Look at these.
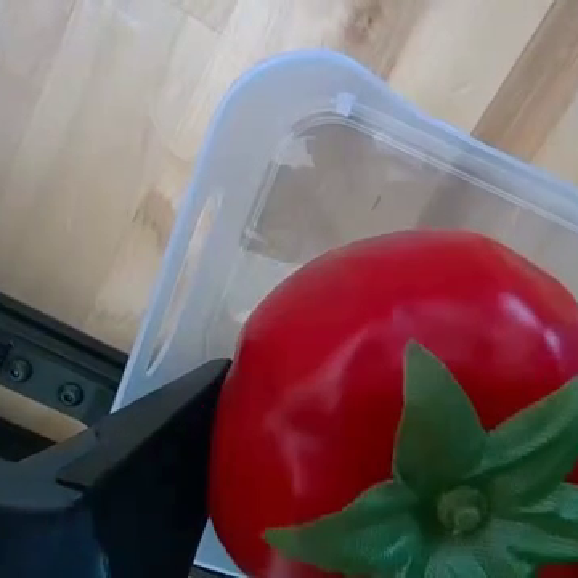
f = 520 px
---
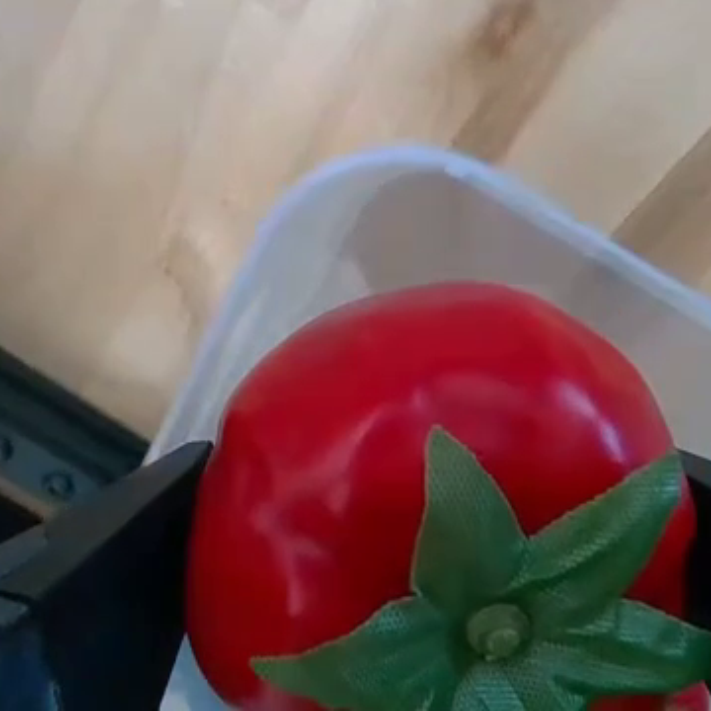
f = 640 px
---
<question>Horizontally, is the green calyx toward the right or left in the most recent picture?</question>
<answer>right</answer>
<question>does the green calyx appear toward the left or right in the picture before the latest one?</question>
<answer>right</answer>
